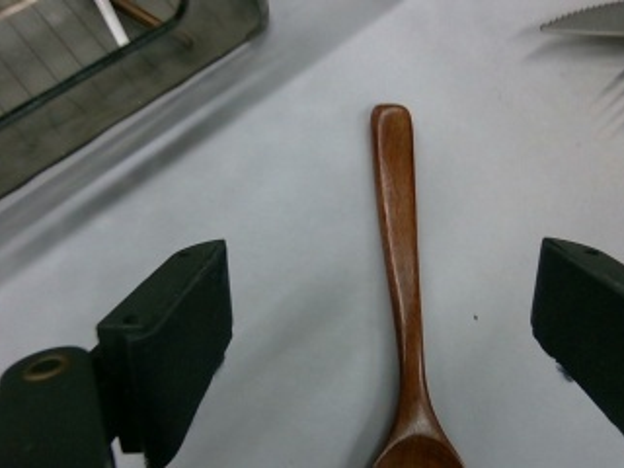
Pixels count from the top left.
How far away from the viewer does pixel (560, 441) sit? 5.6 inches
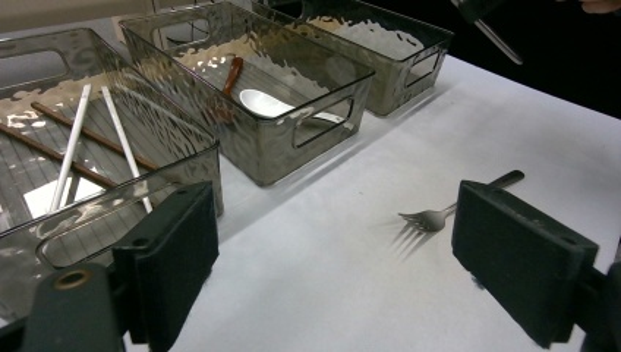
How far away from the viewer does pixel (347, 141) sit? 14.3 inches
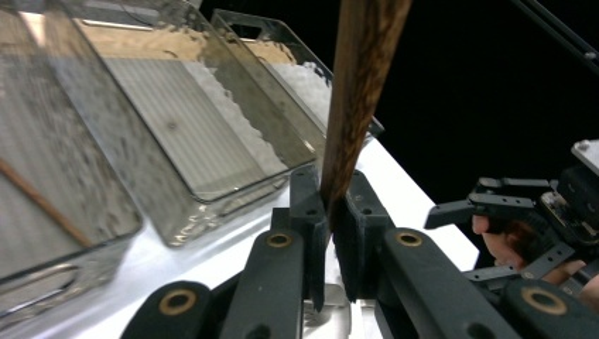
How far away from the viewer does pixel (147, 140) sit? 9.0 inches
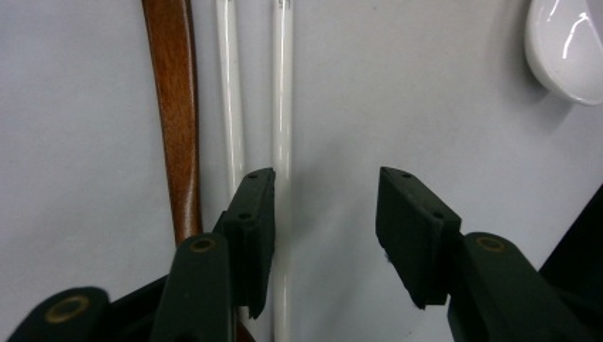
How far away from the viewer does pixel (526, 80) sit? 5.8 inches
